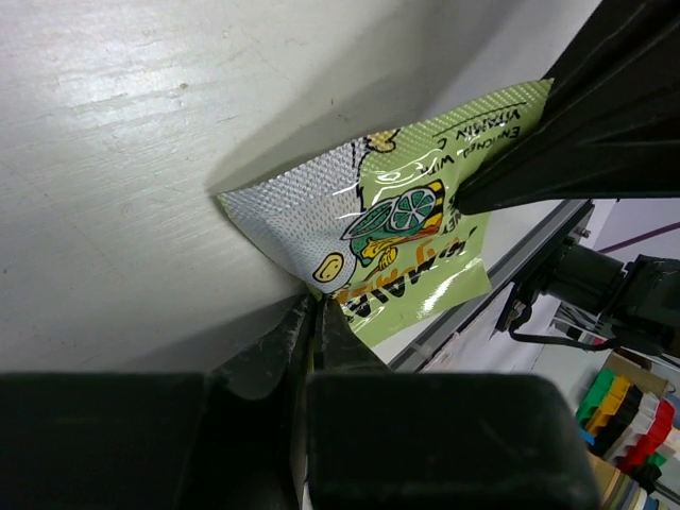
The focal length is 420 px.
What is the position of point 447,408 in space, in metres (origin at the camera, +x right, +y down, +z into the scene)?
(0.009, 0.011, 0.032)

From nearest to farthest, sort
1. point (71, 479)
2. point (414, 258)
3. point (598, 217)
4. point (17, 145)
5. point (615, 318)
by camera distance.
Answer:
point (71, 479) → point (17, 145) → point (414, 258) → point (615, 318) → point (598, 217)

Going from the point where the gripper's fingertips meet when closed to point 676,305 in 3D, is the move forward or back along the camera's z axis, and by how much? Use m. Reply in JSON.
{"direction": "forward", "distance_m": 0.204}

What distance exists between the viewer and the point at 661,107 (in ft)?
0.35

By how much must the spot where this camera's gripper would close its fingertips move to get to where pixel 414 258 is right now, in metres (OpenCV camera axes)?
(0.035, -0.017, 0.001)

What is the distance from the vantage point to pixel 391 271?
0.485 ft

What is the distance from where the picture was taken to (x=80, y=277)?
0.284 feet

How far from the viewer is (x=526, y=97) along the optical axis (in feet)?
0.37

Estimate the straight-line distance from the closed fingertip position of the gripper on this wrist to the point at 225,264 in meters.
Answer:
0.04

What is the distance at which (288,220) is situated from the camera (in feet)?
0.36

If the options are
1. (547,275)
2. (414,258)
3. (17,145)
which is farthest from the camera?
(547,275)

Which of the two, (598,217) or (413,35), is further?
(598,217)

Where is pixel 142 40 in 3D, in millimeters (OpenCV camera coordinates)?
(-34, -40, 75)

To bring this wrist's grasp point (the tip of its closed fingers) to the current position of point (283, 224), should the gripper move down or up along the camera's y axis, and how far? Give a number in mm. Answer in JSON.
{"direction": "up", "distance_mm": 26}

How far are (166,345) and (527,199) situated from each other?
0.12 metres

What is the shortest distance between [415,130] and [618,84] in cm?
5.0

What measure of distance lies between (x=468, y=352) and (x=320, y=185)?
0.31 meters

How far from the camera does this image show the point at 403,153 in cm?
11.1

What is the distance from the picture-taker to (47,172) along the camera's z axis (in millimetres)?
73

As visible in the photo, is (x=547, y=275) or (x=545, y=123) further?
(x=547, y=275)

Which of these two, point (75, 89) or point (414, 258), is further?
point (414, 258)

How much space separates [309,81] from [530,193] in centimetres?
7.7

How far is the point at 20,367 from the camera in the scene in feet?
0.28

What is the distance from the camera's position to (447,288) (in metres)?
0.18

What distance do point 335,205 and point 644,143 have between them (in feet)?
0.29

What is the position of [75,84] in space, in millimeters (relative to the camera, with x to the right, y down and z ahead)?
(-44, -30, 71)
